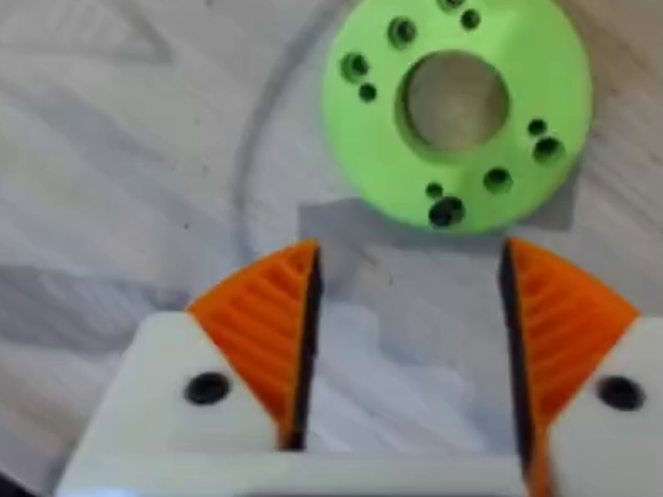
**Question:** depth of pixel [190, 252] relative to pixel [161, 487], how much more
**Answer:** 0.145m behind.

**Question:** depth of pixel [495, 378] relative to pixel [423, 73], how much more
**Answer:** 0.046m behind.

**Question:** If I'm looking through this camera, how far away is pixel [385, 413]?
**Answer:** It's roughly 0.278m from the lens.

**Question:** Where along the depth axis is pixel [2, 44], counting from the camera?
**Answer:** Approximately 0.254m.

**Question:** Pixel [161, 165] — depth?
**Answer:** The depth is 0.257m.

